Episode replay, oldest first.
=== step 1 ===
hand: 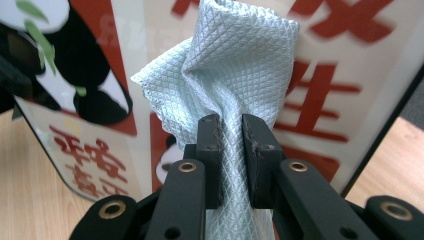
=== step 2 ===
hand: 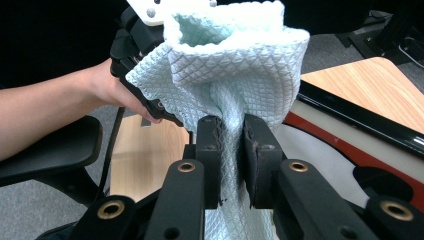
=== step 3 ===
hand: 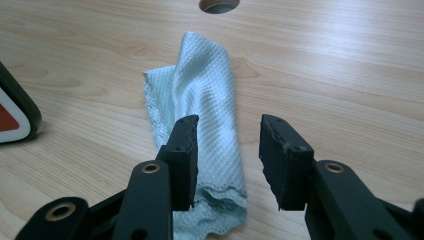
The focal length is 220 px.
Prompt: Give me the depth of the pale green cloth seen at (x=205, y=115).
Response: I'd estimate 0.146 m.

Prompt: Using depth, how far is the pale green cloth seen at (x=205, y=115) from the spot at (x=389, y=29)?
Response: approx 0.192 m

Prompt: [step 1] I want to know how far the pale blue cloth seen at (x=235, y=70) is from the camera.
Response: Depth: 0.093 m.

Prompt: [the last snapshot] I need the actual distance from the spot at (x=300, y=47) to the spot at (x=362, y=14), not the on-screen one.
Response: approx 0.078 m

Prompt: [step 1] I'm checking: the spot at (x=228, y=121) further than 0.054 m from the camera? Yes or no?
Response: yes

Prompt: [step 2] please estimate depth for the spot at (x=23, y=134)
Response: Looks like 0.288 m.

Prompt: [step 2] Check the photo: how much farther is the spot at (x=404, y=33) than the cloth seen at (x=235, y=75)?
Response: That's about 1.098 m.

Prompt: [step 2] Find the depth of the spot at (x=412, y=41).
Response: The depth is 1.256 m.

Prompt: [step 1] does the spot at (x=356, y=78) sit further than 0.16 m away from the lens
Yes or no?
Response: no

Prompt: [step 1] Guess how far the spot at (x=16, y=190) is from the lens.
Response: Estimated at 0.320 m.

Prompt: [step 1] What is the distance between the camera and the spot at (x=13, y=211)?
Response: Its depth is about 0.302 m.

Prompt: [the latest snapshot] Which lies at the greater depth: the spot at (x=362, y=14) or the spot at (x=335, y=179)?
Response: The spot at (x=362, y=14) sits farther back.

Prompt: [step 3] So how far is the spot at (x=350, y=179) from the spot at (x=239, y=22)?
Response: 0.208 m or so.

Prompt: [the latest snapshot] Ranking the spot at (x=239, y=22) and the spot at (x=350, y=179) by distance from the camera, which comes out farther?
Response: That would be the spot at (x=239, y=22).

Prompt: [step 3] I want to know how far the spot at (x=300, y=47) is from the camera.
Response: Roughly 0.202 m.

